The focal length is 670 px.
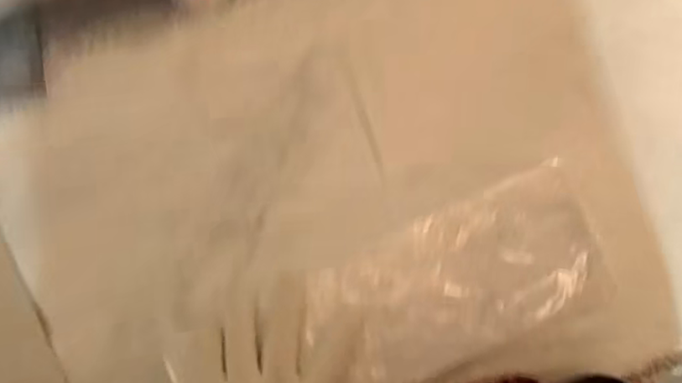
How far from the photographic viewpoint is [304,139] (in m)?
0.536

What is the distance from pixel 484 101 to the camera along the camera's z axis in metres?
0.523

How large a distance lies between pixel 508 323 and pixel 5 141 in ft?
1.451

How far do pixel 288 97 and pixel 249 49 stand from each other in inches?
1.99

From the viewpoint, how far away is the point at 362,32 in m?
0.532

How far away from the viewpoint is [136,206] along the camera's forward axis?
553 millimetres

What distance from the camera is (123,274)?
55.5 cm

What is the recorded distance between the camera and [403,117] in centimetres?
52.4

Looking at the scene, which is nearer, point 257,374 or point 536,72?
point 257,374

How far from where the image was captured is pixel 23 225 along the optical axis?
585mm

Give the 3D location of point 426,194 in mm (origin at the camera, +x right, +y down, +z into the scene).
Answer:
(66, 2, 518)

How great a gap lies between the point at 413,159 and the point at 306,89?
10.2 centimetres

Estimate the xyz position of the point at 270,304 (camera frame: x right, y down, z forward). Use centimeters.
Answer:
(-4.9, 7.9, 46.6)

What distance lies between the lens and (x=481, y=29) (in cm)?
52.5

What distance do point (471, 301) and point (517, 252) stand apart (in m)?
0.046

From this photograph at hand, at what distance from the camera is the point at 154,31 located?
1.855 feet

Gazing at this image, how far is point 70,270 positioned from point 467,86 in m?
0.360

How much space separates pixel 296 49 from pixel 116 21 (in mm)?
159

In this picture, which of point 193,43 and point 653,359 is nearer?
point 653,359

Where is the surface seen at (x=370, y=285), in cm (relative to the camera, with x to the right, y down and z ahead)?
(2.1, 6.5, 46.5)
